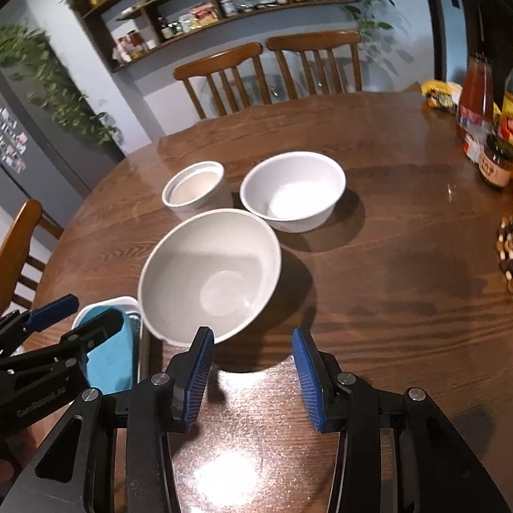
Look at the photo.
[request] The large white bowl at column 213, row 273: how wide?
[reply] roughly 0.140 m
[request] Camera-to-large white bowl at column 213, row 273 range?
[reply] roughly 0.266 m
